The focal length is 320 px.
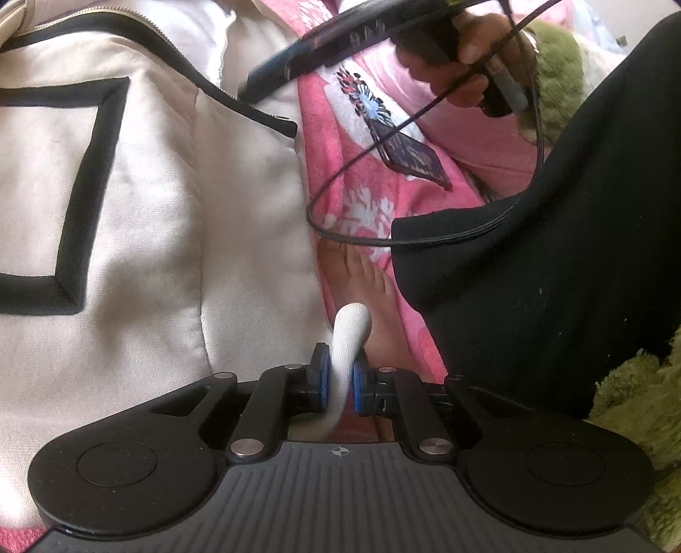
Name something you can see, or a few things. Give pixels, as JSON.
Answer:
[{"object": "cream zip jacket", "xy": [141, 238]}, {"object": "pink blanket", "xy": [349, 141]}, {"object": "black trouser leg", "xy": [531, 297]}, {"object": "dark phone", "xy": [408, 157]}, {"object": "black cable", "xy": [376, 242]}]

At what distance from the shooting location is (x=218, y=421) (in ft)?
0.247

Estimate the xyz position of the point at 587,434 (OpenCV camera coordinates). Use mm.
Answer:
(60, 38, 54)

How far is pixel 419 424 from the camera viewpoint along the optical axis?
0.232 feet

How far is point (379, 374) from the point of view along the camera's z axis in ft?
0.359

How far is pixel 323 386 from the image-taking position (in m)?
0.108

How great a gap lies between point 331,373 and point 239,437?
6.5 centimetres

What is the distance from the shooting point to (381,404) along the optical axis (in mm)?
100

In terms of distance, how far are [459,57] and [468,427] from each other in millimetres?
210

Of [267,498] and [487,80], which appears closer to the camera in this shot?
[267,498]

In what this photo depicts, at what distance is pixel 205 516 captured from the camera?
1.59 inches

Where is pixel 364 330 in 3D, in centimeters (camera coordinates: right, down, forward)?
(1.0, 2.2, 13.7)

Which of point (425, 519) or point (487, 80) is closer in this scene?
point (425, 519)

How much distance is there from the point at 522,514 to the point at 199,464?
6.2cm

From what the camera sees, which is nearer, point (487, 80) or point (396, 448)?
point (396, 448)

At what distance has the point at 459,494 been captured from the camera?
47mm

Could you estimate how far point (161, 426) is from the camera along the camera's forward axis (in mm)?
61
